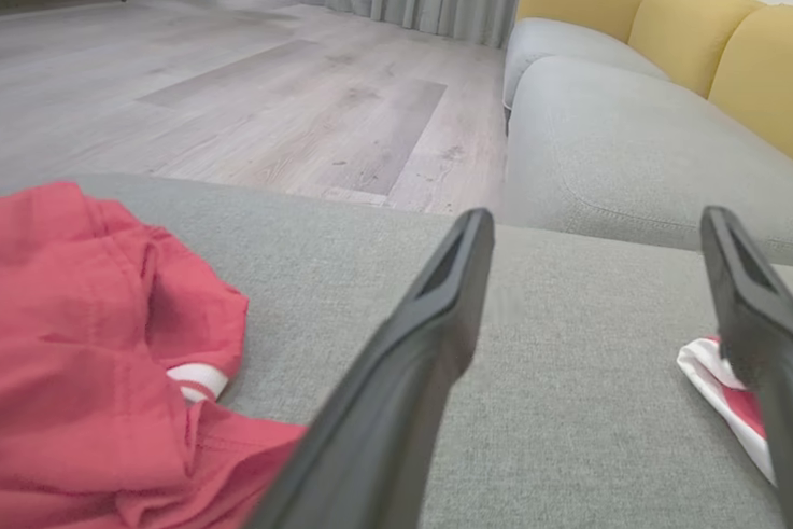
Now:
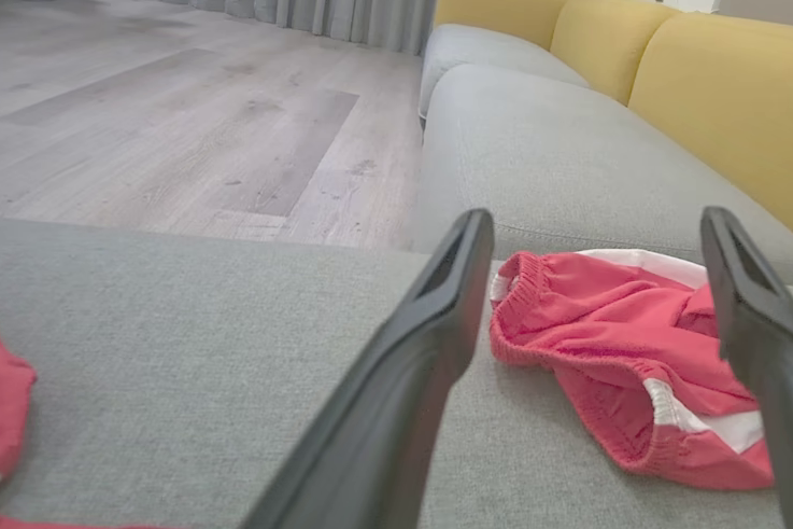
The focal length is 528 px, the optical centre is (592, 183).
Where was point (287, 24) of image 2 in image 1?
[381, 17]
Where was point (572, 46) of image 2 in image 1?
[652, 40]
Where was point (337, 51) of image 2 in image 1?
[425, 43]
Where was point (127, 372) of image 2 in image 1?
[310, 306]
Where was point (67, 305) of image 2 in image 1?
[253, 250]
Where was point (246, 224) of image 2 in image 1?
[352, 201]
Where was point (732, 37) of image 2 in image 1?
out of view
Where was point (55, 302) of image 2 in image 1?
[243, 247]
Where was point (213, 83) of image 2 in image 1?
[318, 72]
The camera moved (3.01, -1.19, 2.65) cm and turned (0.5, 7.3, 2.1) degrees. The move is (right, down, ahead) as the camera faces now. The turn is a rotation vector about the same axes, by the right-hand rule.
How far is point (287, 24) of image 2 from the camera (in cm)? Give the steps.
Same point in image 1: (381, 17)
Lens distortion: small
With the camera's turn undone = (381, 17) rotated by (-0.5, -7.3, -2.1) degrees = (293, 21)
Parallax in x = 293 - 287 = 6 px, too small to triangulate
Depth ~ 317.6 cm
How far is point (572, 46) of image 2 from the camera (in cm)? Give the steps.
Same point in image 1: (652, 40)
Lens distortion: small
With the camera's turn undone = (652, 40) rotated by (-0.5, -7.3, -2.1) degrees = (579, 45)
Parallax in x = 579 - 572 = 7 px, too small to triangulate
Depth ~ 234.8 cm
